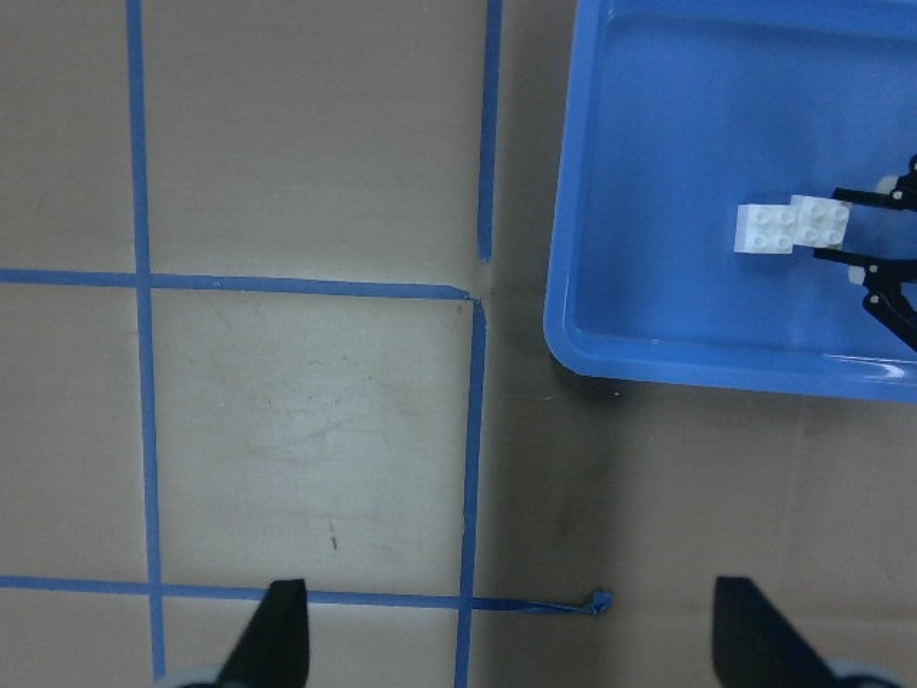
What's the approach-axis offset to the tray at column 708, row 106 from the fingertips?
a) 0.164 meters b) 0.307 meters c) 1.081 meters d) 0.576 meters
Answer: b
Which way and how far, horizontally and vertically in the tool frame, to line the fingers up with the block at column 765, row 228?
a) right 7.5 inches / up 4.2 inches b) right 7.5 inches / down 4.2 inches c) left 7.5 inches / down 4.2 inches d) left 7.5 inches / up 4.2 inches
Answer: a
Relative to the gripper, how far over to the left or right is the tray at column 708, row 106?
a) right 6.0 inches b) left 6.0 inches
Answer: a
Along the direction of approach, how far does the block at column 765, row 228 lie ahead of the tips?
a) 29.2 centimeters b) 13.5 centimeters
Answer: a
